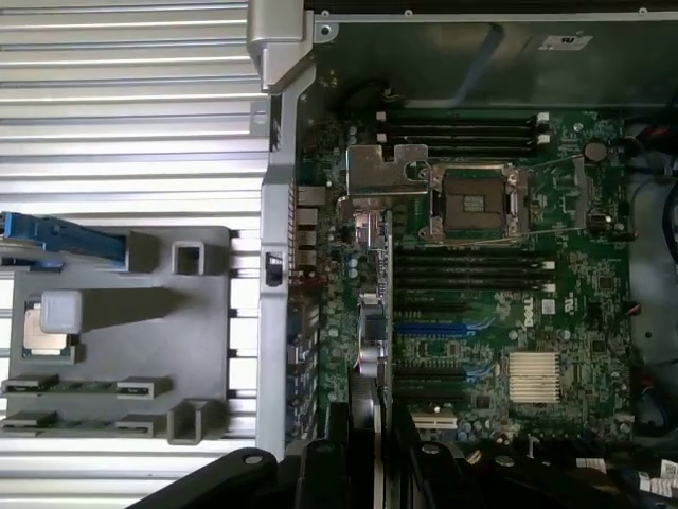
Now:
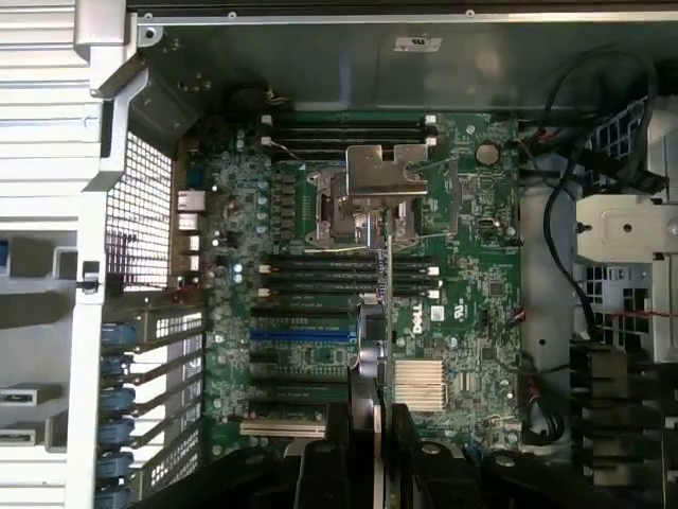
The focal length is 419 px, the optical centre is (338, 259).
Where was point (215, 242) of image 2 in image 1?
[331, 237]
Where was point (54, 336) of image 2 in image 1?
[163, 330]
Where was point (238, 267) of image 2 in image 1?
[354, 262]
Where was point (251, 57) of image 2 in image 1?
[395, 55]
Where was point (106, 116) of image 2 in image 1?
[274, 111]
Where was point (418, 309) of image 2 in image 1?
[530, 302]
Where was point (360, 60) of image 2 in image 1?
[499, 59]
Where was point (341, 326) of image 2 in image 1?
[454, 319]
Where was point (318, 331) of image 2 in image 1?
[431, 324]
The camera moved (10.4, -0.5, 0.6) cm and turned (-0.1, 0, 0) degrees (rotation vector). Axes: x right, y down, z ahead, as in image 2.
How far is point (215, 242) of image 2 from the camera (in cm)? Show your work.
Same point in image 1: (331, 237)
Lens distortion: small
With the camera's turn undone = (331, 237) rotated by (0.1, 0, 0) degrees = (331, 236)
Parallax in x = 331 - 215 = 116 px
Pixels from centre = 331 - 338 = -7 px
Depth = (focal length * move right - pixels from centre * move ahead) / parallax = (419 * 10.4 - (-7) * 0.6) / 116 = (4357.6 - (-4.2)) / 116 = 4361.8 / 116 = 37.6 cm
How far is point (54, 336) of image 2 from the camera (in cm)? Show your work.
Same point in image 1: (163, 330)
Lens distortion: small
With the camera's turn undone = (163, 330) rotated by (0.1, 0, 0) degrees = (163, 329)
Parallax in x = 163 - 54 = 109 px
Pixels from centre = 163 - 338 = -175 px
Depth = (focal length * move right - pixels from centre * move ahead) / parallax = (419 * 10.4 - (-175) * 0.6) / 109 = (4357.6 - (-105)) / 109 = 4462.6 / 109 = 40.9 cm
